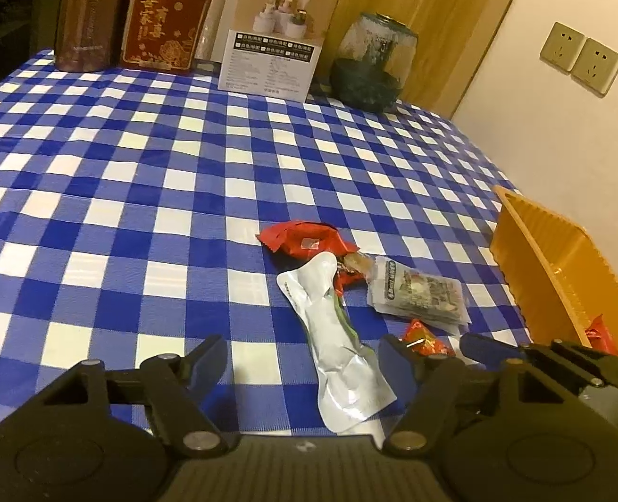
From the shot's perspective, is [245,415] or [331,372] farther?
[331,372]

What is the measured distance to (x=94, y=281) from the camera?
0.190 metres

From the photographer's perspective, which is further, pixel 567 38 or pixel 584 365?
pixel 567 38

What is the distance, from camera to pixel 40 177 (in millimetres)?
228

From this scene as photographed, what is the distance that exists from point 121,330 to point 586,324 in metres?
0.489

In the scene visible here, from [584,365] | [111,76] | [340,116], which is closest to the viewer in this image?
[584,365]

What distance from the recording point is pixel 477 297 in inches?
11.92

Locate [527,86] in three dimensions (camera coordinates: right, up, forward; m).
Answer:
(0.426, 0.321, 0.535)

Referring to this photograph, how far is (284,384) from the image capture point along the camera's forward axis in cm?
19.1

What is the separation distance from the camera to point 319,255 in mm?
241

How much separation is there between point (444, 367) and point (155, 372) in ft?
0.261

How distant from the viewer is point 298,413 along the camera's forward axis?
0.591 feet

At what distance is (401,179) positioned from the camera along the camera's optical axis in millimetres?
419

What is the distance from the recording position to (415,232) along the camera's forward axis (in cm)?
34.5

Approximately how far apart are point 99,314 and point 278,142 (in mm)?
277

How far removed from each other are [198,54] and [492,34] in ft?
1.986

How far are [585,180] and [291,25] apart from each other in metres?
0.511

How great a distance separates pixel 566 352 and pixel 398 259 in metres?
0.167

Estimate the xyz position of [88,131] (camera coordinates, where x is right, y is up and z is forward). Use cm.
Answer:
(-22.2, 12.2, 29.2)

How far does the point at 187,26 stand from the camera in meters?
0.401

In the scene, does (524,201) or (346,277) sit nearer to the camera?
(346,277)

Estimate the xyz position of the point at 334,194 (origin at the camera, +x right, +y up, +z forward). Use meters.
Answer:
(0.025, 0.056, 0.345)

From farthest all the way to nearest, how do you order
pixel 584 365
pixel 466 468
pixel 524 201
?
pixel 524 201
pixel 584 365
pixel 466 468
